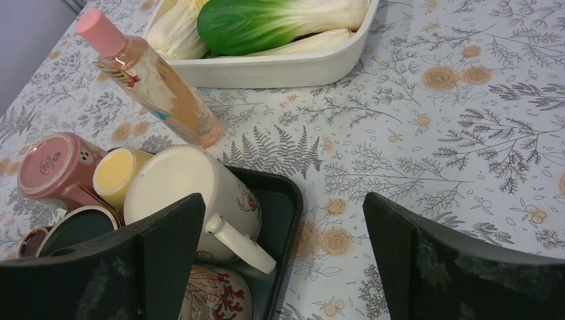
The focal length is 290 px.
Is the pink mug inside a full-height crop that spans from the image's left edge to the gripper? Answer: yes
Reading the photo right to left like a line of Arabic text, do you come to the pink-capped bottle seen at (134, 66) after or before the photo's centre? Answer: after
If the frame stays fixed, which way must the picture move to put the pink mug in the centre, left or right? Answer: right
